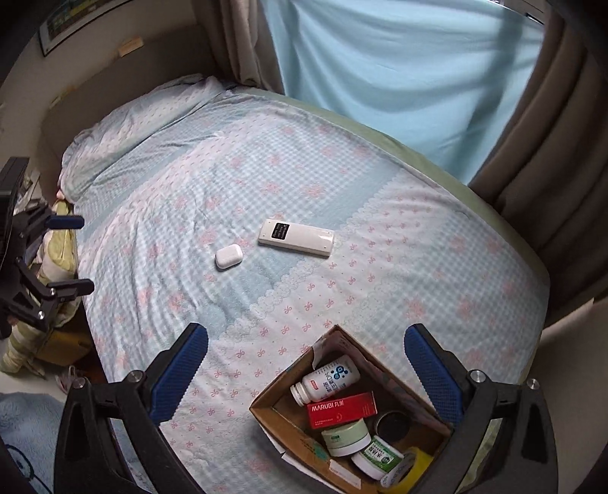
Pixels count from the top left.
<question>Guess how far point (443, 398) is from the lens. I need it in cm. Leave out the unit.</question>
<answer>6.6</answer>
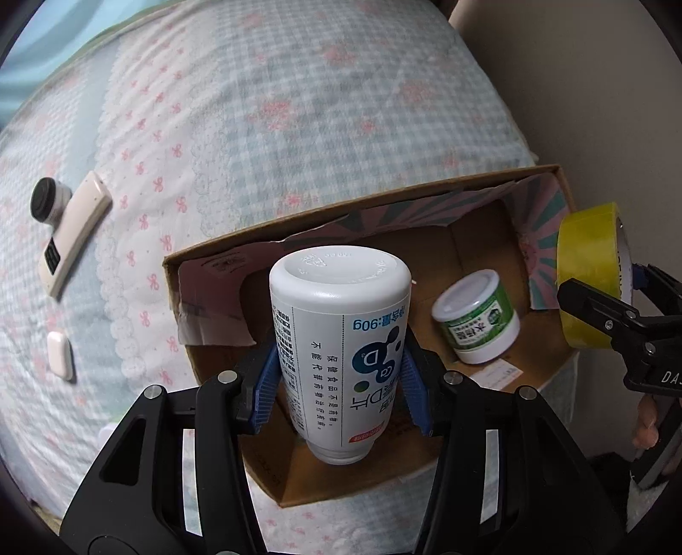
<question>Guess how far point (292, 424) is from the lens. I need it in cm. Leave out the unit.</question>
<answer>20.5</answer>
